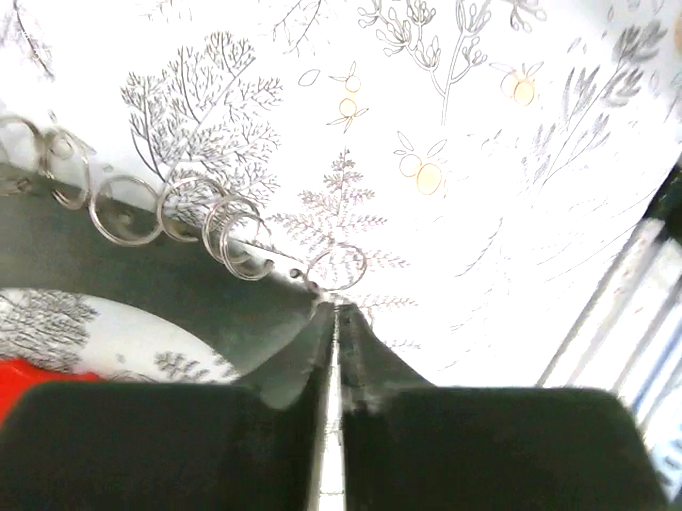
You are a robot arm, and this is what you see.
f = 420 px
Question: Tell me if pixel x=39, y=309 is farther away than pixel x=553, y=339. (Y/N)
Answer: N

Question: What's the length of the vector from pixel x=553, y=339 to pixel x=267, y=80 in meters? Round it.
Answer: 0.17

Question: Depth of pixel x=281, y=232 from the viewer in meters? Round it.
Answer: 0.15

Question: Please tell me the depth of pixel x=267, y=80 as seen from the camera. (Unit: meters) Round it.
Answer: 0.15

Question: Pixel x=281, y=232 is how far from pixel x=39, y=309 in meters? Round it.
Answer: 0.08

